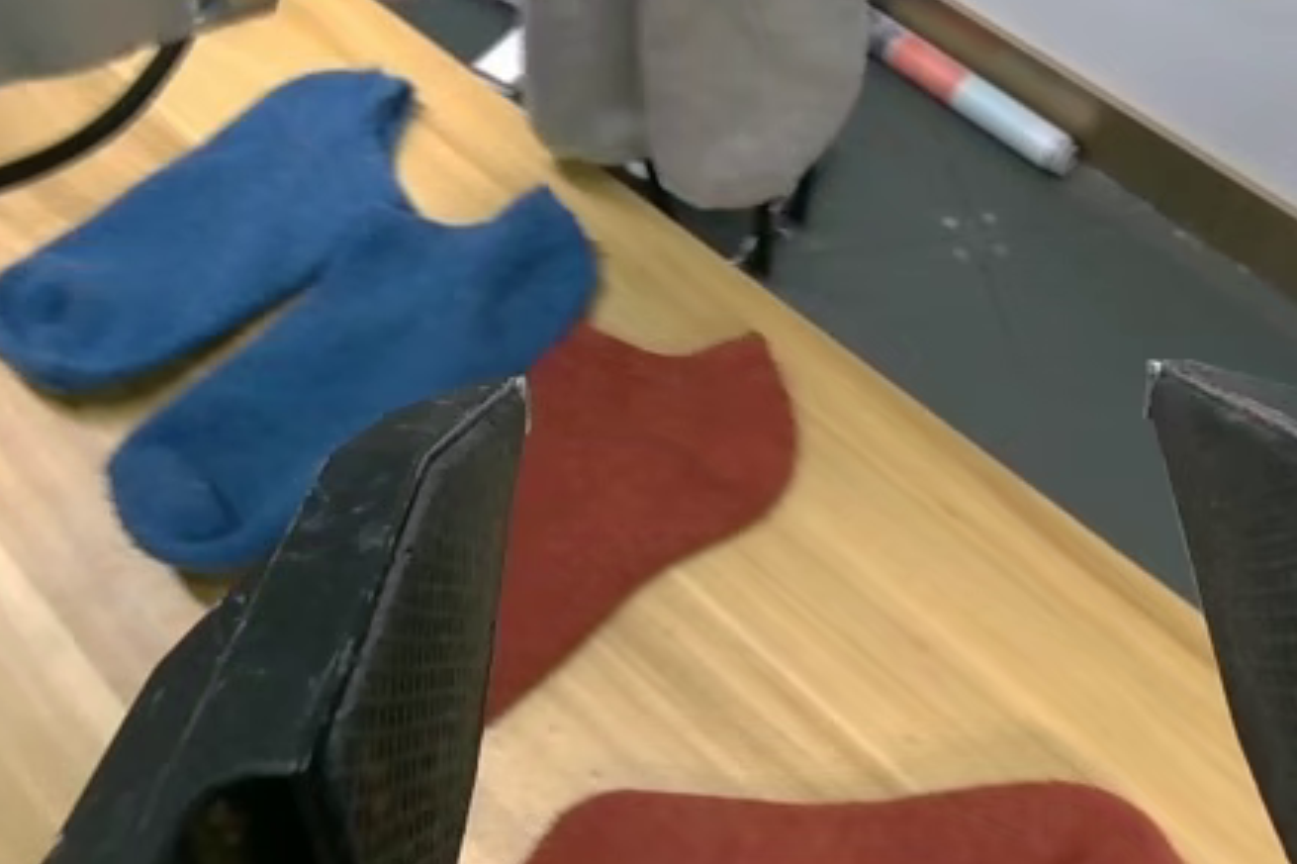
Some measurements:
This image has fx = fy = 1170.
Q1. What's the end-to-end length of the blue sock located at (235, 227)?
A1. ~17.9 cm.

